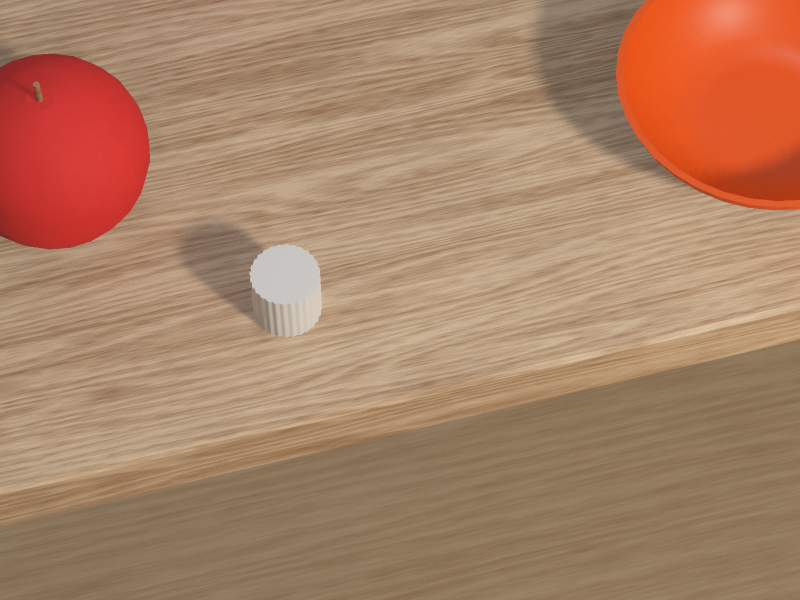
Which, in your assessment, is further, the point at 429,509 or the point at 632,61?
the point at 429,509

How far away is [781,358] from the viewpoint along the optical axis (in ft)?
5.524

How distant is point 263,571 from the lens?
5.257ft

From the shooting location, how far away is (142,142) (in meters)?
0.953

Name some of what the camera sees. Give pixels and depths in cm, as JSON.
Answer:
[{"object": "cap", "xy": [286, 290], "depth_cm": 94.2}]

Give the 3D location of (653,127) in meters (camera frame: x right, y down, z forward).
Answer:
(0.104, -0.071, 0.994)

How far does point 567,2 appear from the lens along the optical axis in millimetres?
1045

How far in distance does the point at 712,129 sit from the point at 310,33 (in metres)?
0.177

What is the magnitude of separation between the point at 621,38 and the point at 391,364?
0.188m

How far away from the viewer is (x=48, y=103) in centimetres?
93.1

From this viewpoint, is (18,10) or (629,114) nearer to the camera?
(629,114)

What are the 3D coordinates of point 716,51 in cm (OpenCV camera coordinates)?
(13.4, -10.6, 102.5)

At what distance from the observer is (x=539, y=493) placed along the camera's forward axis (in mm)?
1631

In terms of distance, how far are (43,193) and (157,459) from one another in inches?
4.40

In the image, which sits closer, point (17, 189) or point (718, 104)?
point (17, 189)

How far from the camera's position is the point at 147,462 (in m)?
0.937

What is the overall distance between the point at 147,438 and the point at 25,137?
0.412 feet

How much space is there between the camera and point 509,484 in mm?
1635
